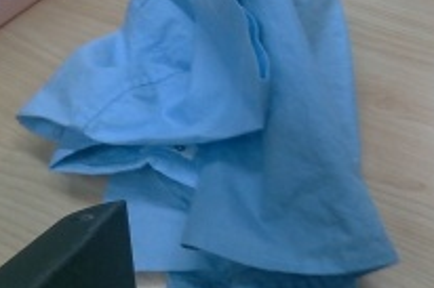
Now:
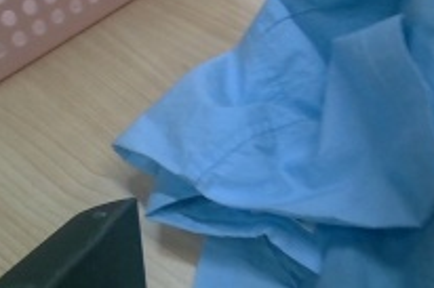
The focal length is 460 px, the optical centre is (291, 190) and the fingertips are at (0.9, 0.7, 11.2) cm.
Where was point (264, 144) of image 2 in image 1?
[143, 94]
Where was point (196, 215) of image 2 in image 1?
[95, 163]
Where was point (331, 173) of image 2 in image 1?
[201, 107]
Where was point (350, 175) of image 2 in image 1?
[214, 104]
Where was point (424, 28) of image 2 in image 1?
out of view
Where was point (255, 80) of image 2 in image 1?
[139, 49]
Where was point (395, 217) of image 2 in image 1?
[245, 126]
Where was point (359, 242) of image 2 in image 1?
[226, 157]
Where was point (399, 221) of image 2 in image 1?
[248, 128]
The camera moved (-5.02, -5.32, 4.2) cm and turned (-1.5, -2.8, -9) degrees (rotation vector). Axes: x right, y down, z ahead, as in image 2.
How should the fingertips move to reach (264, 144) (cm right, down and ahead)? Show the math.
Match in image 1: (143, 94)
Lens distortion: small
With the camera's turn undone = (143, 94) rotated by (1.5, 2.8, 9) degrees = (184, 63)
Disparity in y = 63 - 144 = -81 px
Pixels from centre = 63 - 190 = -127 px
Depth = (focal length * move down - pixels from centre * move ahead) / disparity = (460 * (-5.32) - (-127) * 4.2) / (-81) = (-2447.2 - (-533.4)) / (-81) = -1913.8 / (-81) = 23.6 cm
Right of the camera = (x - centre x) * depth / focal length = (264 - 291) * 23.6 / 460 = -1.4 cm
Down from the camera = (y - centre y) * depth / focal length = (144 - 190) * 23.6 / 460 = -2.4 cm
Offset = (right, down, depth) - fingertips = (-1.4, -2.4, 23.6) - (0.9, 0.7, 11.2) = (-2.3, -3.1, 12.4) cm
Would the fingertips close on that exact spot? no
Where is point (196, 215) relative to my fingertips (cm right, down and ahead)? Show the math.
Match in image 1: (95, 163)
Lens distortion: small
With the camera's turn undone = (95, 163) rotated by (1.5, 2.8, 9) degrees = (128, 123)
Disparity in y = 123 - 215 = -92 px
Pixels from centre = 123 - 190 = -67 px
Depth = (focal length * move down - pixels from centre * move ahead) / disparity = (460 * (-5.32) - (-67) * 4.2) / (-92) = (-2447.2 - (-281.4)) / (-92) = -2165.8 / (-92) = 23.5 cm
Right of the camera = (x - centre x) * depth / focal length = (196 - 291) * 23.5 / 460 = -4.9 cm
Down from the camera = (y - centre y) * depth / focal length = (215 - 190) * 23.5 / 460 = 1.3 cm
Offset = (right, down, depth) - fingertips = (-4.9, 1.3, 23.5) - (0.9, 0.7, 11.2) = (-5.8, 0.6, 12.3) cm
Would the fingertips close on that exact spot? no
